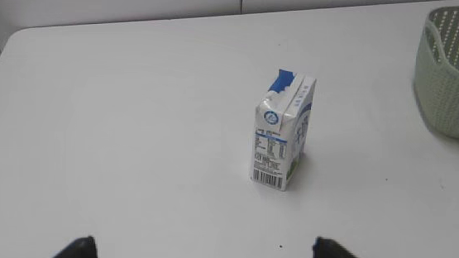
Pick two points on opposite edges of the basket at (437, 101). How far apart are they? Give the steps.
Actual size ≈ 14.4 cm
Opposite edges: (436, 9), (436, 129)
Size in pixels = 129 - 9 = 120 px
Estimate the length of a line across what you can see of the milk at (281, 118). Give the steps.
Actual size ≈ 11.9 cm
Opposite edges: (270, 186), (289, 72)
Size in pixels = sqrt((289 - 270)^2 + (186 - 72)^2) = 116 px
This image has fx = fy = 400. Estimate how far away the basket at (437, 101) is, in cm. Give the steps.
Depth = focal length * actual size / size in pixels = 400 * 14.4 / 120 = 48.0 cm
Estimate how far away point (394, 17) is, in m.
0.673
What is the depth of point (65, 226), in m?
0.417
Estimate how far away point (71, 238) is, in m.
0.407
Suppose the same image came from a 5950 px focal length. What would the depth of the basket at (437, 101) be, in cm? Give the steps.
Depth = focal length * actual size / size in pixels = 5950 * 14.4 / 120 = 714.0 cm
